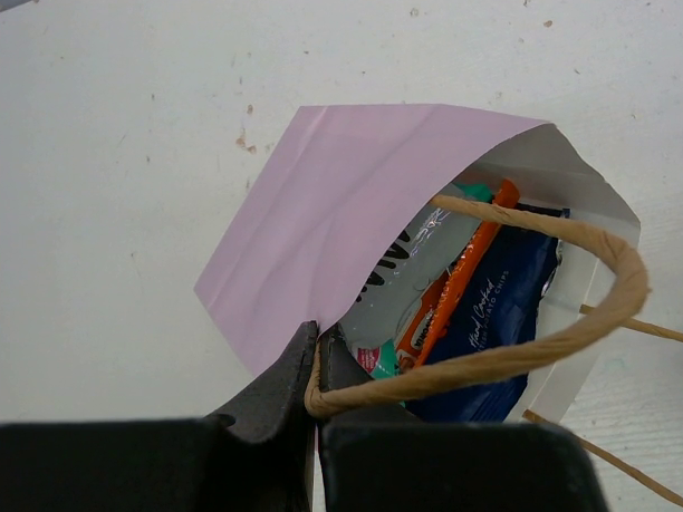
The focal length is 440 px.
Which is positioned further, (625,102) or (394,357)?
(625,102)

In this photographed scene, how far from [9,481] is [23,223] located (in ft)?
1.593

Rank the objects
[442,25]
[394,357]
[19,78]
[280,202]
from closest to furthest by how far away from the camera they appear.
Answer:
[394,357]
[280,202]
[442,25]
[19,78]

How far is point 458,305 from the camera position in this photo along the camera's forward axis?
232 millimetres

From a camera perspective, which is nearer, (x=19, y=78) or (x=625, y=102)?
(x=625, y=102)

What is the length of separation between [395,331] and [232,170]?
9.11 inches

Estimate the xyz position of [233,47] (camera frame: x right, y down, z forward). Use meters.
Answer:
(-0.100, -0.193, 0.401)

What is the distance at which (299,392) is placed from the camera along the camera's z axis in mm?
88

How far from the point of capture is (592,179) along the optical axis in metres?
0.180

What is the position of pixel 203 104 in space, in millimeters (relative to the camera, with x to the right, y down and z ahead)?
(-126, -139, 398)

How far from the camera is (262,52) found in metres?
0.393

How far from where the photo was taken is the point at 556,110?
1.069 feet

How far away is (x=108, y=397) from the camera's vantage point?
1.214 feet

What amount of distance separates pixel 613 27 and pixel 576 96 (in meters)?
0.062

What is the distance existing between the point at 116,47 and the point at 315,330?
17.14 inches

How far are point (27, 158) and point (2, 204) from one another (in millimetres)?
51

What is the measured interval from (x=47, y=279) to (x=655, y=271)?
1.649 ft

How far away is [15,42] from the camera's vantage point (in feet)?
1.520

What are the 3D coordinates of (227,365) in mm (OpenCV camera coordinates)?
(-92, 88, 351)

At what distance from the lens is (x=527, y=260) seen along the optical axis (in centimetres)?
22.1

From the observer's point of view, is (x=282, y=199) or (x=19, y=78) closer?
(x=282, y=199)

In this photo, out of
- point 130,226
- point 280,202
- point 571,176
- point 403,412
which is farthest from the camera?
point 130,226

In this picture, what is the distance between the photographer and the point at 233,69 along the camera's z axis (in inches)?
15.62
